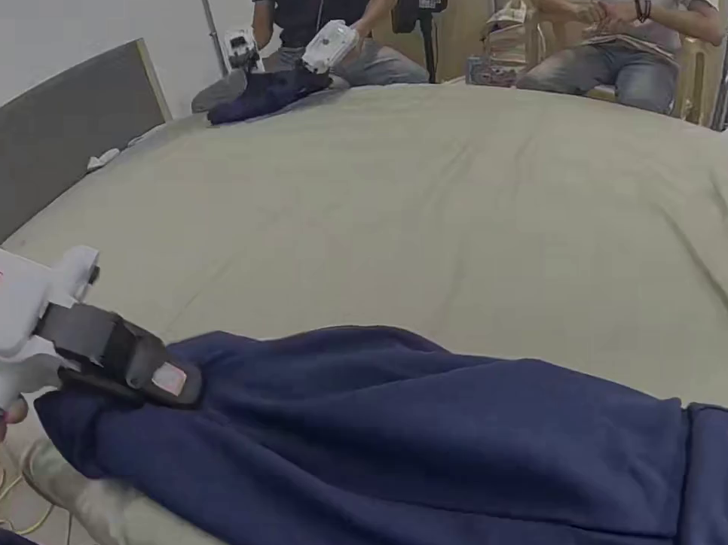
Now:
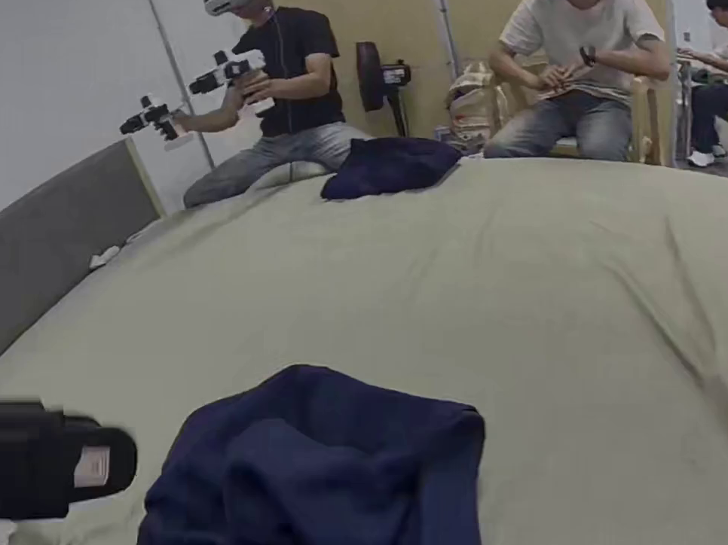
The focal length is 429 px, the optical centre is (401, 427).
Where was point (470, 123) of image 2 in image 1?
[504, 58]
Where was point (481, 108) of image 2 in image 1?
[518, 44]
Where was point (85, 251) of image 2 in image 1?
[83, 154]
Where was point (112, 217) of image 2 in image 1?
[115, 118]
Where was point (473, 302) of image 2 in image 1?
[511, 216]
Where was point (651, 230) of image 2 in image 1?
[696, 181]
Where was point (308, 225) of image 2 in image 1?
[332, 130]
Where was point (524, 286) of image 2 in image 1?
[566, 209]
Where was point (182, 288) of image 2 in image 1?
[185, 186]
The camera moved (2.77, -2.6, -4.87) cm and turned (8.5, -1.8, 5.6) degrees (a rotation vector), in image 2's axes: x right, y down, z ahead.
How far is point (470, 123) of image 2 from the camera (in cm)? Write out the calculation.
Match in image 1: (504, 58)
Lens distortion: too large to triangulate
Depth ≈ 151.7 cm
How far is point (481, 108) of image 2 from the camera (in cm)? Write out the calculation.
Match in image 1: (518, 44)
Lens distortion: too large to triangulate
Depth ≈ 147.0 cm
